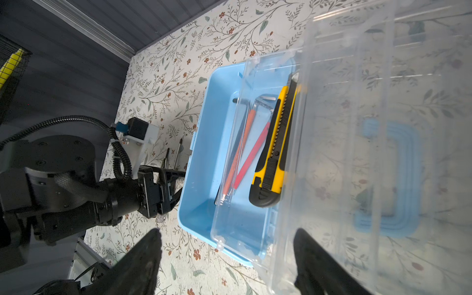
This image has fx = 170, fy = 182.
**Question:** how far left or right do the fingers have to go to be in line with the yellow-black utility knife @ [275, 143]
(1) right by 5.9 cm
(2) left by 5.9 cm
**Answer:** 1

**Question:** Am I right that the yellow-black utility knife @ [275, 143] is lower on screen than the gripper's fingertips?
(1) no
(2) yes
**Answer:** 1

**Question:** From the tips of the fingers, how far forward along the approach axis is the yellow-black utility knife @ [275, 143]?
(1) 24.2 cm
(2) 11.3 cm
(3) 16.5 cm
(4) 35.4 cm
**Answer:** 2

